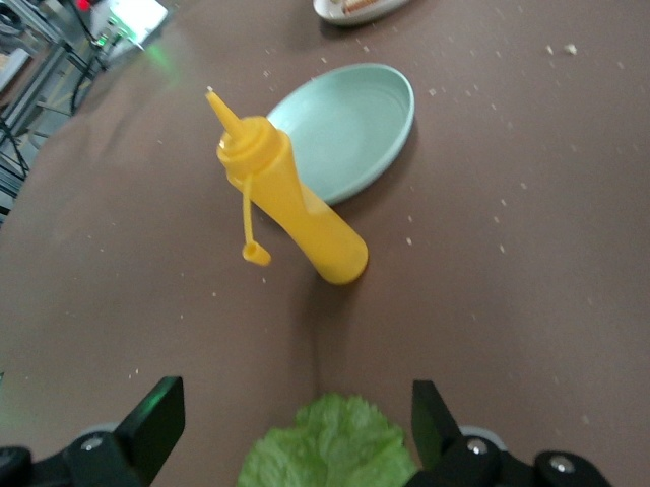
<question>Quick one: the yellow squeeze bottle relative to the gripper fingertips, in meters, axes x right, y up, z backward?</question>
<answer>-0.012, 0.085, -0.102</answer>
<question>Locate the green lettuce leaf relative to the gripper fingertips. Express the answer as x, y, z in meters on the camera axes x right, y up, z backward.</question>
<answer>0.013, -0.074, -0.090</answer>
